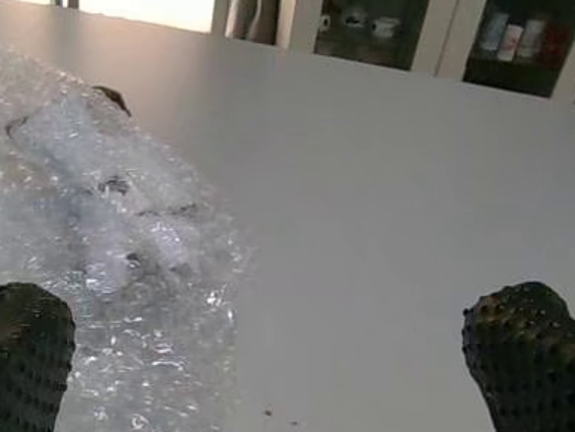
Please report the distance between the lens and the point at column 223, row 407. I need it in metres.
Around 0.17 m

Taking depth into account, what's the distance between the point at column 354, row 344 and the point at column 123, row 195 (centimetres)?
Around 10 cm

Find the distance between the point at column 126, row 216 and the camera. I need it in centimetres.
Around 19 cm

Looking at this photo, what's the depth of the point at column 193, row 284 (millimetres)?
Around 189 mm

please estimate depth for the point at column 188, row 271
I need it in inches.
Around 7 in

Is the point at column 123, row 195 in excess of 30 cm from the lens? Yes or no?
No

